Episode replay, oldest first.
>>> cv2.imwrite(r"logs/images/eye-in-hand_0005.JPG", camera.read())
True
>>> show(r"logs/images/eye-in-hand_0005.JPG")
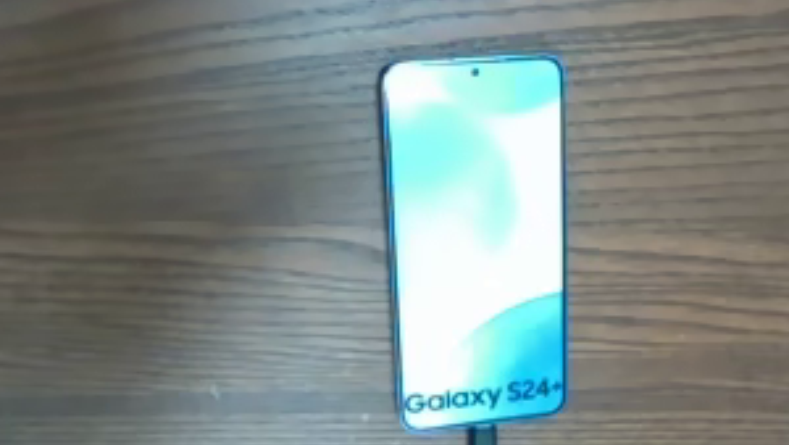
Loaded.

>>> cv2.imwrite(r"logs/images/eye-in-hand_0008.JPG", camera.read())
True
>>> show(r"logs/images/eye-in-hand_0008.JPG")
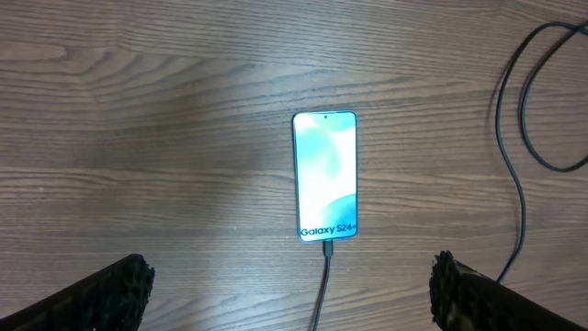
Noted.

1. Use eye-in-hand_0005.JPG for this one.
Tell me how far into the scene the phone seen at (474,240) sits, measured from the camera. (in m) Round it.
0.36 metres
